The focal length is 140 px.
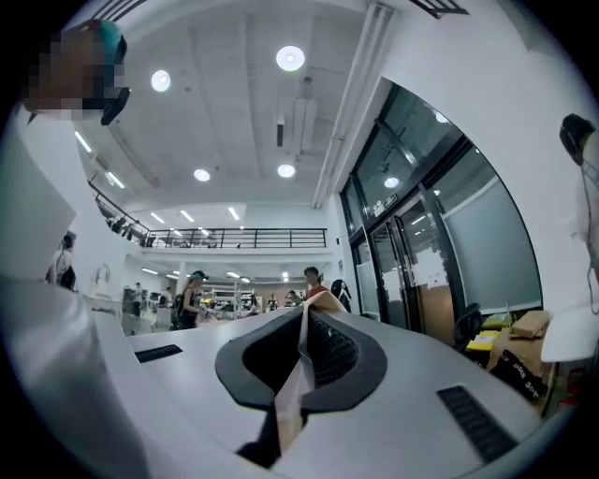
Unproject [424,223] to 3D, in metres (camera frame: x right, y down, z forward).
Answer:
(1.696, -0.237, 1.685)

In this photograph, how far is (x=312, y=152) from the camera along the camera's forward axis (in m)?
4.228

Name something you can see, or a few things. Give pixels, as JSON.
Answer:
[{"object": "tablecloth", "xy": [298, 364]}]

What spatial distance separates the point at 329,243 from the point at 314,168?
8.776ft

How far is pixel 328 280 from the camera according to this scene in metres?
5.084

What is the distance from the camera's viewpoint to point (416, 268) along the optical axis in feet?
5.986

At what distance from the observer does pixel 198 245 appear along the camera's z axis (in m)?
4.655

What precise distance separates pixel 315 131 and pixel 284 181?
2414 mm

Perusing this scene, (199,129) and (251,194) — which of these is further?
(251,194)

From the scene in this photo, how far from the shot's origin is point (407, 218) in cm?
201.4

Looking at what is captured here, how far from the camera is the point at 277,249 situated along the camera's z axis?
15.236 feet

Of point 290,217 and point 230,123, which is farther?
point 290,217

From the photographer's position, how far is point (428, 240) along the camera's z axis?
1627mm

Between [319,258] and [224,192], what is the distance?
468.8 centimetres

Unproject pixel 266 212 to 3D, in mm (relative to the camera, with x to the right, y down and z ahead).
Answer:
(-1620, -1074, 5504)

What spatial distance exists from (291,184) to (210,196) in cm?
347.6

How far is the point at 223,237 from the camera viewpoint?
481.4 centimetres

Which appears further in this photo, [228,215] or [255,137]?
[228,215]
